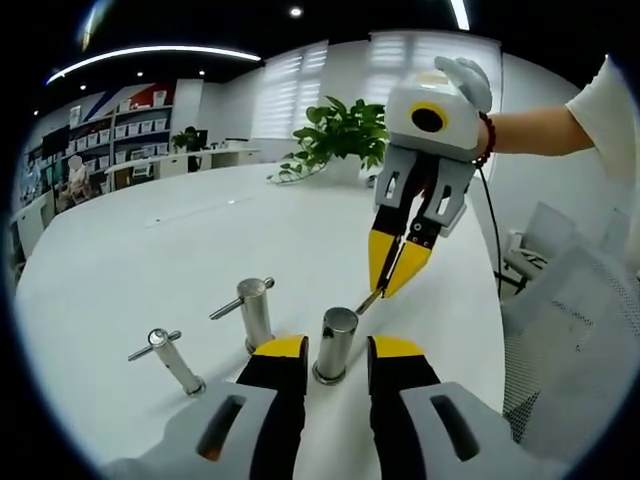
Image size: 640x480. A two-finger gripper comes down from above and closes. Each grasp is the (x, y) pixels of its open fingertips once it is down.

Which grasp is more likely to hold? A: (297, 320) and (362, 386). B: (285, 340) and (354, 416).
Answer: A

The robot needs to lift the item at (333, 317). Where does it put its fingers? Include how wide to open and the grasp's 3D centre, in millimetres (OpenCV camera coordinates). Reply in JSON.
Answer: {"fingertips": [[304, 333], [366, 361]], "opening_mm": 46, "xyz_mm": [0, 68, 125]}

